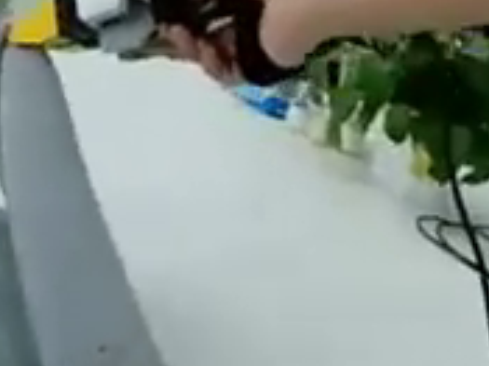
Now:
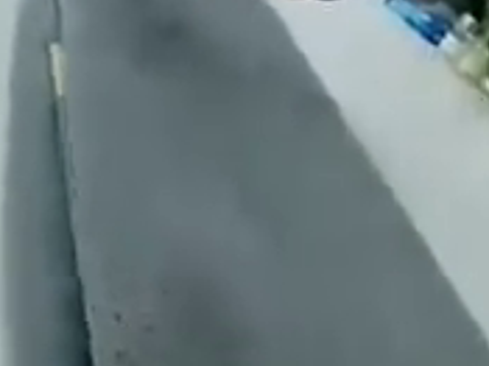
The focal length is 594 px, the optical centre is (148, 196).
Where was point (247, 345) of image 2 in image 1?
out of view
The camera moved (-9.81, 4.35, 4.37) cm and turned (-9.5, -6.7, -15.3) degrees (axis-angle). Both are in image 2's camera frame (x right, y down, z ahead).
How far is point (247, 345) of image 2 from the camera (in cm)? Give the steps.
Same point in image 1: out of view, so can't triangulate
Estimated depth ≈ 14.7 cm
